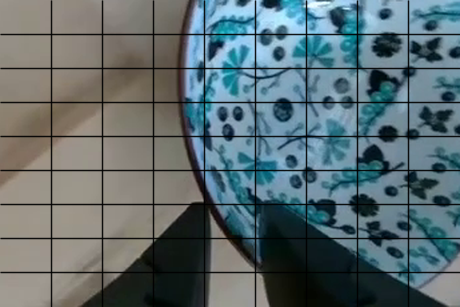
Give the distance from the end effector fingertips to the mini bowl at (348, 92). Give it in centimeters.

6.4 cm

